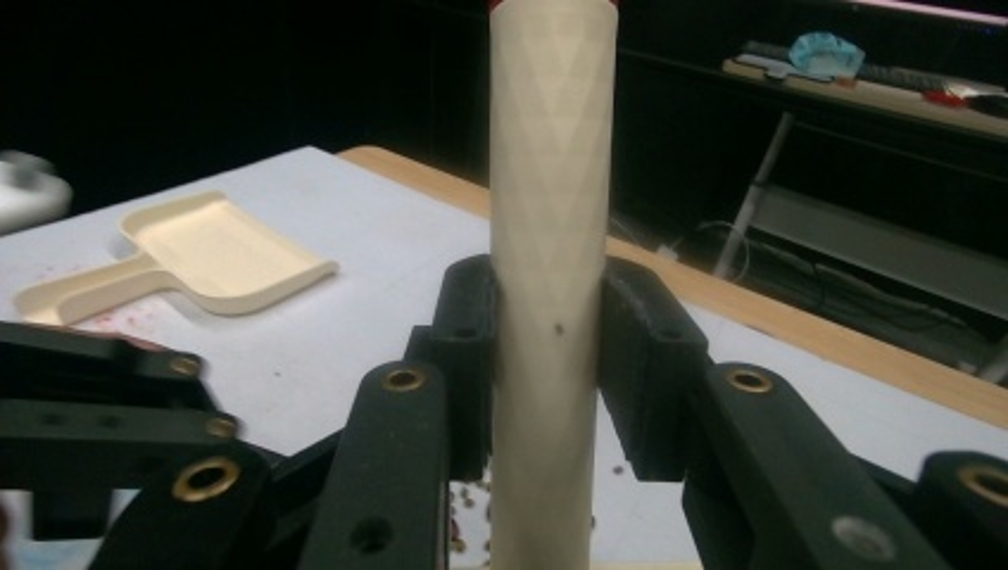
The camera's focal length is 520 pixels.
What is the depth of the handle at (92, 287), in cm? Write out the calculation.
Physical size ≈ 2.8 cm
Endpoints: (88, 271), (99, 310)
Size in pixels = √((99 - 88)² + (310 - 271)²) = 41 px
Depth = focal length · physical size / size in pixels = 520 · 2.8 / 41 = 35.5 cm
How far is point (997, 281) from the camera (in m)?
1.343
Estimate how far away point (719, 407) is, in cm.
6.7
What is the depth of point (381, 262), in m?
0.451
